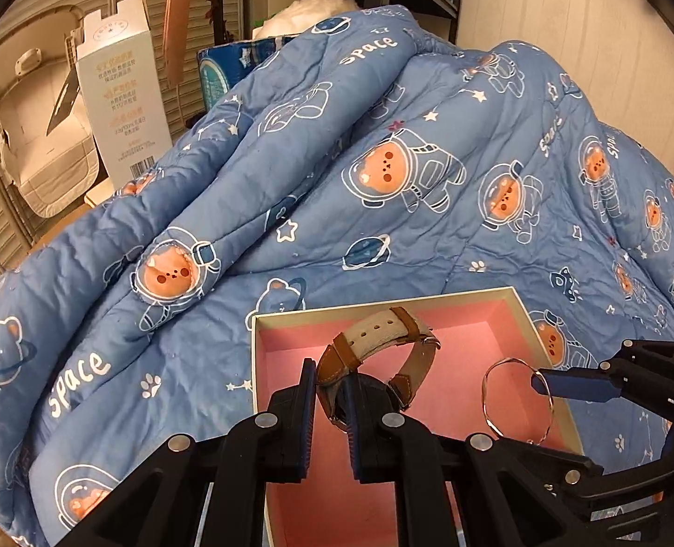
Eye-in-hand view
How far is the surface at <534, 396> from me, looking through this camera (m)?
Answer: ~0.165 m.
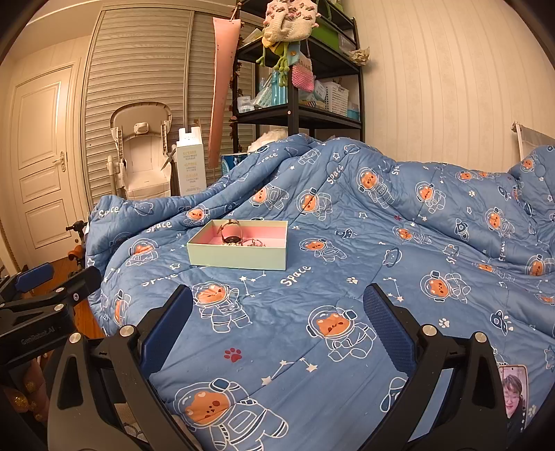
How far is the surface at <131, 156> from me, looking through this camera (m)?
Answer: ~1.225 m.
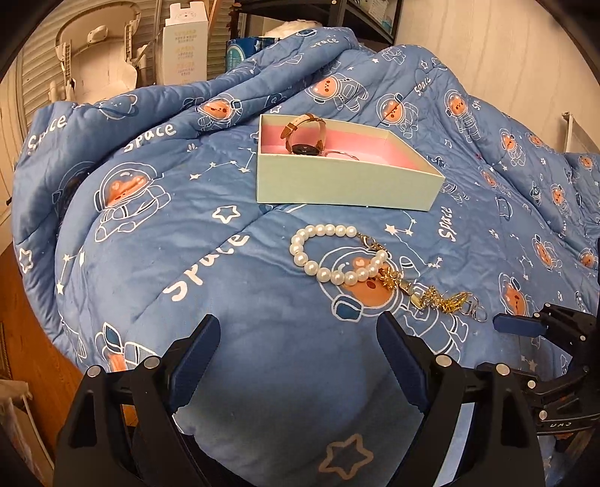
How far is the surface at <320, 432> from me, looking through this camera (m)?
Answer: ~0.084 m.
